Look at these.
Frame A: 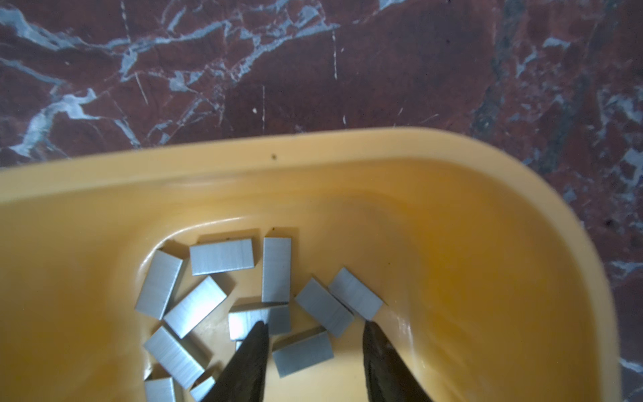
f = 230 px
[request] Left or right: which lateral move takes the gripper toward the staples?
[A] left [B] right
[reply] [A]
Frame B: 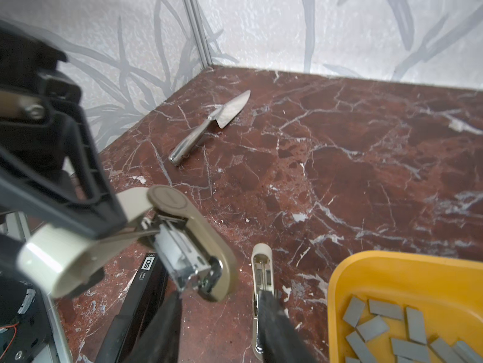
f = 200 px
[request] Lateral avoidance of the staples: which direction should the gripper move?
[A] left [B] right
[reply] [A]
